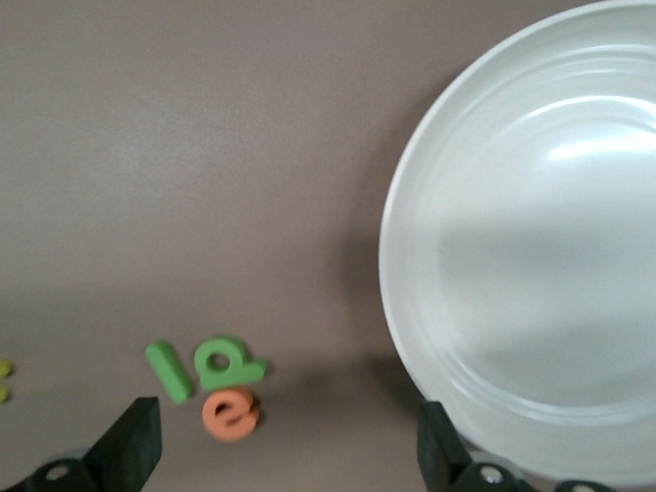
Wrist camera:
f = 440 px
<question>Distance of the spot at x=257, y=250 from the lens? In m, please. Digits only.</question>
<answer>0.212</answer>
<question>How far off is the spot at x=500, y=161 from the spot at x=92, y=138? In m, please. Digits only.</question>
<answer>0.190</answer>
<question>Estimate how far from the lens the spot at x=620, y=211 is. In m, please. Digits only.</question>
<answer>0.197</answer>
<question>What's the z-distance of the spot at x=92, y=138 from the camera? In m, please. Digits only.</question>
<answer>0.210</answer>
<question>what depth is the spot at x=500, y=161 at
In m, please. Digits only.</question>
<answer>0.197</answer>
